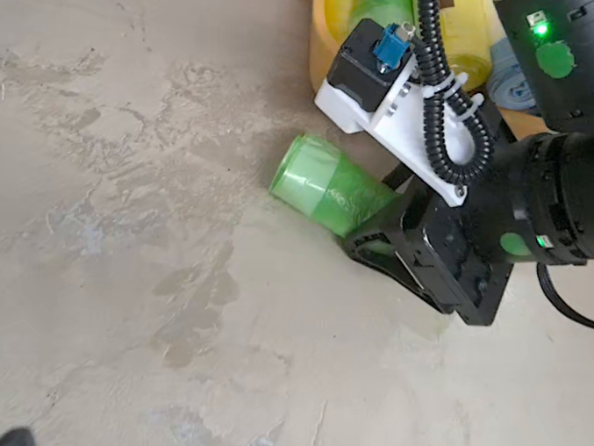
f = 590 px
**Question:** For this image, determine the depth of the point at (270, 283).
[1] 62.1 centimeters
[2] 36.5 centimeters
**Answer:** [2] 36.5 centimeters

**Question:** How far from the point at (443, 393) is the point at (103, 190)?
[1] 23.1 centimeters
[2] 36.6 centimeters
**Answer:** [1] 23.1 centimeters

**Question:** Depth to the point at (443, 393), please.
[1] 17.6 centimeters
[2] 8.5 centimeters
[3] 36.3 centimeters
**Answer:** [3] 36.3 centimeters

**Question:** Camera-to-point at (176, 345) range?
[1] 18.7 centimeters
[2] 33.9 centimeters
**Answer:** [2] 33.9 centimeters

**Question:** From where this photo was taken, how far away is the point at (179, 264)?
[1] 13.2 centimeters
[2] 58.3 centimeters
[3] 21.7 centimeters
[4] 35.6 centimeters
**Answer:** [4] 35.6 centimeters

